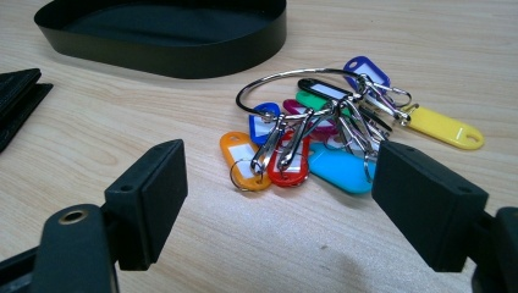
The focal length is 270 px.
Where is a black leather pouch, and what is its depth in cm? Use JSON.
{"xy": [22, 93], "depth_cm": 21.2}
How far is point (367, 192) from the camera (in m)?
0.140
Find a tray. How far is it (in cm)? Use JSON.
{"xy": [186, 39], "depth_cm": 28.4}
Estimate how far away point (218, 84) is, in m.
0.221
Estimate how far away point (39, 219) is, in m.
0.145
